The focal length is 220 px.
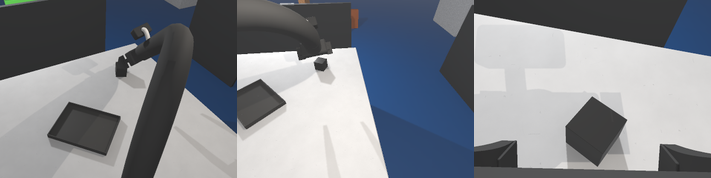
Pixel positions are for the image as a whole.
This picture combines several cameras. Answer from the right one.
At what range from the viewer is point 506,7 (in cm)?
75.4

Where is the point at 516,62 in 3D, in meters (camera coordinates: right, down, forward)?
(-0.109, -0.038, 0.308)

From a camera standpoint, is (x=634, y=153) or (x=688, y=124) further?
(x=688, y=124)

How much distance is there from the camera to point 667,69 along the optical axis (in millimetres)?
326

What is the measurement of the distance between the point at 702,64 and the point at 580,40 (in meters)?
0.192

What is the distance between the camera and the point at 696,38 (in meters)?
1.603

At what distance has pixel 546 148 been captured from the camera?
9.57 inches

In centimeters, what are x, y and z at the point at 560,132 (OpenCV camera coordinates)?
(-3.8, 5.1, 25.5)

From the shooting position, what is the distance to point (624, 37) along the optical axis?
0.778m

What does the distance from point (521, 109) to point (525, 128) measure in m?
0.027

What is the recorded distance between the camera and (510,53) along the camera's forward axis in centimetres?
31.6

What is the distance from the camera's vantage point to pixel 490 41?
32.5 centimetres

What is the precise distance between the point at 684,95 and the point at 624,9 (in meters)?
0.463

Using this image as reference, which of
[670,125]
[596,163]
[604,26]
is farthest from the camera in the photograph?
[604,26]

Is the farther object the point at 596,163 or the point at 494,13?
the point at 494,13

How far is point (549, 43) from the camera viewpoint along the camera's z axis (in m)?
0.334

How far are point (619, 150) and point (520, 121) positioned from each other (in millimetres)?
121
